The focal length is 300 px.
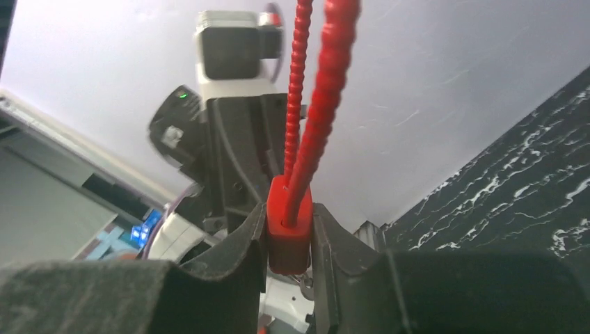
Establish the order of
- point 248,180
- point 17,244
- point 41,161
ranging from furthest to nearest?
point 41,161
point 17,244
point 248,180

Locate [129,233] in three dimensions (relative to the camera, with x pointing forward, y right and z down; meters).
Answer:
(2.824, -1.570, 0.597)

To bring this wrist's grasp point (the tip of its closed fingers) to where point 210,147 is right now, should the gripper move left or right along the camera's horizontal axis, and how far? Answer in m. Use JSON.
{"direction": "left", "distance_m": 0.058}

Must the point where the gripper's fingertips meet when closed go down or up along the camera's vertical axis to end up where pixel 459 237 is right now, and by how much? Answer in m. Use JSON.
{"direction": "down", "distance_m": 0.102}

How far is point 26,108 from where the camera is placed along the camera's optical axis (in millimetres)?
719

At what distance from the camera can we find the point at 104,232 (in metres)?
2.707

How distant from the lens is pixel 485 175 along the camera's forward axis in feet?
1.862

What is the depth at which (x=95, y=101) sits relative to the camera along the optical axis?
0.704 m

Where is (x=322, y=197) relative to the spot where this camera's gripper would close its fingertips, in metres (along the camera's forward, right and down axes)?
(0.645, 0.072, 0.054)

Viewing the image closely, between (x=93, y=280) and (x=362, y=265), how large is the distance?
2.21 inches

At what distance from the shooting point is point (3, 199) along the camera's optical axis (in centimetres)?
244.4

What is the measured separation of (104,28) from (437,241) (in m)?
0.798

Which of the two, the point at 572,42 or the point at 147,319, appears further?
the point at 572,42

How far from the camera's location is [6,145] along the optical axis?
2.707 meters

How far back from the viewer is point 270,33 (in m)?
0.211

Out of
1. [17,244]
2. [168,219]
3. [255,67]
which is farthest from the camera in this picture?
[17,244]

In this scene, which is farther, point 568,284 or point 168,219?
point 168,219

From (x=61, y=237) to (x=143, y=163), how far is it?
2369 millimetres

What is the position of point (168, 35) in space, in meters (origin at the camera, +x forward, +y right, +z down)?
(0.615, -0.262, -0.276)

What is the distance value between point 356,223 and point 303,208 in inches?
28.46

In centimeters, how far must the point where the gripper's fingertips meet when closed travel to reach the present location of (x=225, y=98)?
9.5

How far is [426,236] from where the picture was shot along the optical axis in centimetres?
60.5

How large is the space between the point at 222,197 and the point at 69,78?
69.2cm

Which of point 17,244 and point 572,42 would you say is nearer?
point 572,42

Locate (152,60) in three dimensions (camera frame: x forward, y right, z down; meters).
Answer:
(0.643, -0.306, -0.236)

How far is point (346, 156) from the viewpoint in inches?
28.34

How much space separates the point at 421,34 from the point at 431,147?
0.807ft
